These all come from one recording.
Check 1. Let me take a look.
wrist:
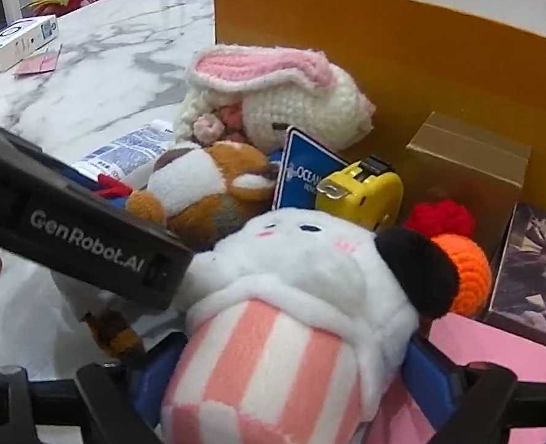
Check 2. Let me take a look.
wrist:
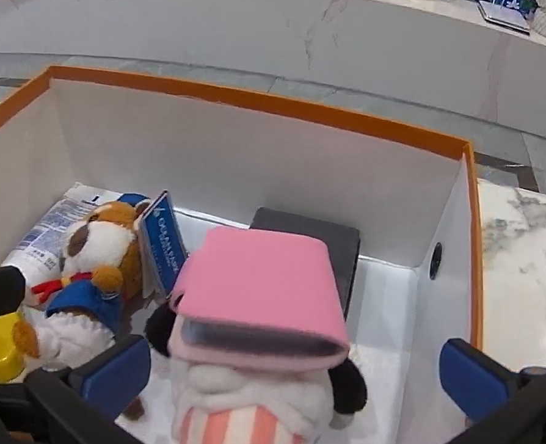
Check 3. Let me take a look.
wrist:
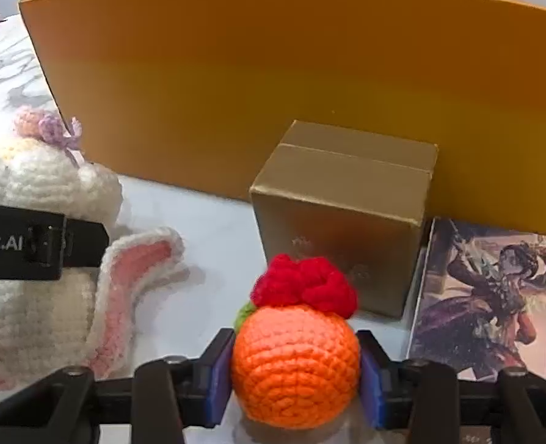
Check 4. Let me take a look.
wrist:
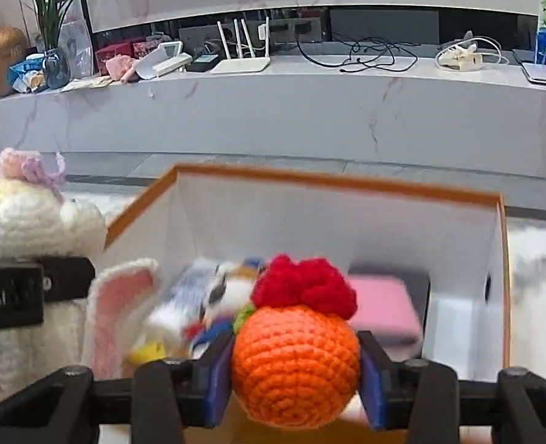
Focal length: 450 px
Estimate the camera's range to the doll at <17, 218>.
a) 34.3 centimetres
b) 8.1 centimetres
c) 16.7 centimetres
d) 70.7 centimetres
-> c) 16.7 centimetres
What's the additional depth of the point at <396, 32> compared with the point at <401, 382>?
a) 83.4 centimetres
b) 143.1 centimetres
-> b) 143.1 centimetres
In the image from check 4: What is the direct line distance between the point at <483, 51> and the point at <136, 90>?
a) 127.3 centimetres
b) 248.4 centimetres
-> a) 127.3 centimetres
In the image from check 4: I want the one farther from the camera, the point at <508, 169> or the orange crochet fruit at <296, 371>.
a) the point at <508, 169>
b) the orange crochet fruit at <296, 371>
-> a) the point at <508, 169>
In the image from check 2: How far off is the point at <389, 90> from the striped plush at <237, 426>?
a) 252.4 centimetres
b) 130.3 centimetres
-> b) 130.3 centimetres
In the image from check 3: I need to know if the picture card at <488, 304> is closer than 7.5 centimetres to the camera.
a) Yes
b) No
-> b) No
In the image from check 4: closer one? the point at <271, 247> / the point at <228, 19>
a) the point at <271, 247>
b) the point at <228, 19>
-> a) the point at <271, 247>
